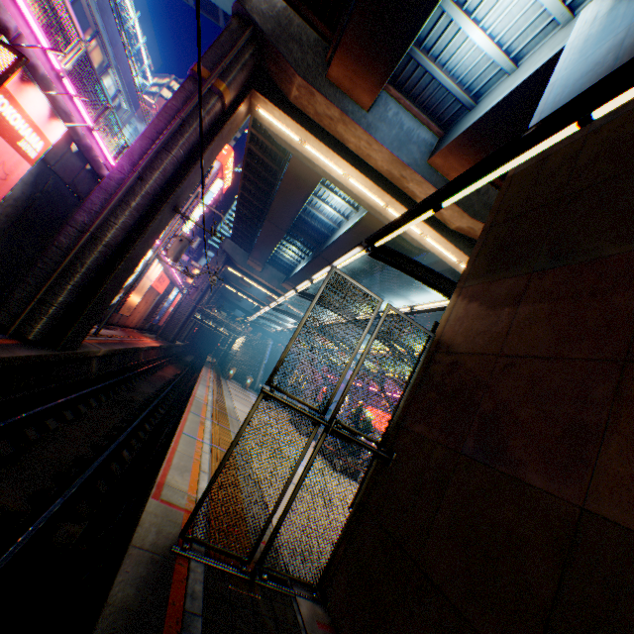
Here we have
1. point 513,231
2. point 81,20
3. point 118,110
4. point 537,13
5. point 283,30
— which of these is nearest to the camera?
point 513,231

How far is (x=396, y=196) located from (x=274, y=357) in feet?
115

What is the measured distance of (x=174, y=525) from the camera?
494 cm

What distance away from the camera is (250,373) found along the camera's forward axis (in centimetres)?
3953

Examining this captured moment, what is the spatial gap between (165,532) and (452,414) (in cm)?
461

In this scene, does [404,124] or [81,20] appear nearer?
[404,124]

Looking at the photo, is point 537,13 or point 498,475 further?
point 537,13

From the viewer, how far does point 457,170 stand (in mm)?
13586

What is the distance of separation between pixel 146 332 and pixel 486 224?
35.7m

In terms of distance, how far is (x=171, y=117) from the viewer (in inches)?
448

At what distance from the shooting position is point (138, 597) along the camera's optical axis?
3410 millimetres

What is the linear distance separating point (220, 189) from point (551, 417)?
265 ft

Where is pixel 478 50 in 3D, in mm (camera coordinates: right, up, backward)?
(5536, 9126, -10836)

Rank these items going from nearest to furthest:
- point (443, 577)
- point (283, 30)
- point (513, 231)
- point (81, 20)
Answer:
point (443, 577) < point (513, 231) < point (283, 30) < point (81, 20)

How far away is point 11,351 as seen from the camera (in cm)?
829

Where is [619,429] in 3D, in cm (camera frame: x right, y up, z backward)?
(284, -106, -298)

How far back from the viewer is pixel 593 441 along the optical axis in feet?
10.2

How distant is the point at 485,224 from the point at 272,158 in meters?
18.8

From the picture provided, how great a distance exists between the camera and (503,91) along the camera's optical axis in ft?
34.3

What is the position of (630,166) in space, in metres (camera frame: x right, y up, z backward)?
(4.42, 2.12, -4.47)

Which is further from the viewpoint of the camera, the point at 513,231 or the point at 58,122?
the point at 58,122

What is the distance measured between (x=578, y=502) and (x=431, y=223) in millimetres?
14390

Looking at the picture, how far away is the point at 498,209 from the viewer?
6801 millimetres
